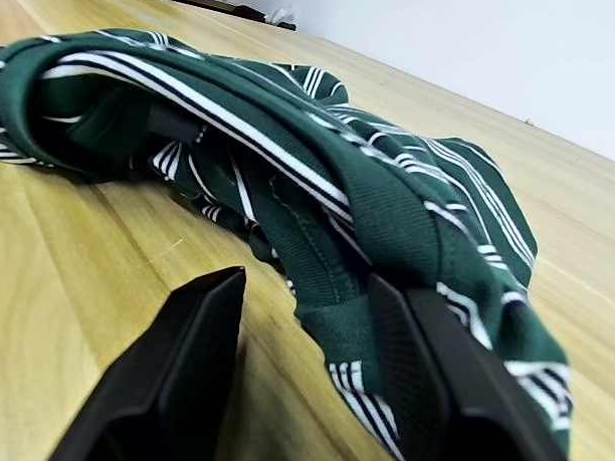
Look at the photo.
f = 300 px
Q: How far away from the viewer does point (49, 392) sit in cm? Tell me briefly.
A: I'd say 7.5 centimeters.
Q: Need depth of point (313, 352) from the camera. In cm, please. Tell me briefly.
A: Roughly 10.2 centimeters.
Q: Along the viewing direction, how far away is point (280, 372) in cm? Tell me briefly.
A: Approximately 9.4 centimeters.
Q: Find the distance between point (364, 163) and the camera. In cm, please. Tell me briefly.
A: 8.9 centimeters from the camera.
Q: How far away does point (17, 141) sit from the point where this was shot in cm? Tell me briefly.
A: Around 12.2 centimeters.
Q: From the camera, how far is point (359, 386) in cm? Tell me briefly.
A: Depth: 8.8 centimeters.
